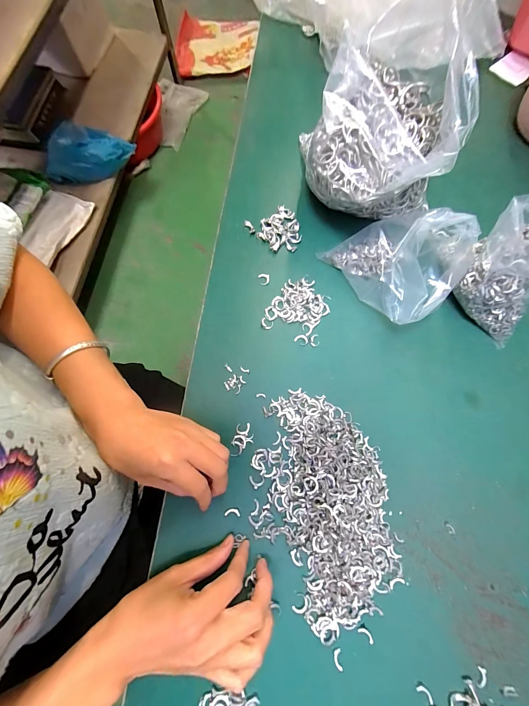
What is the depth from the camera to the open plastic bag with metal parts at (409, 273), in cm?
30.4
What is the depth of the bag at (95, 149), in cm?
99.3
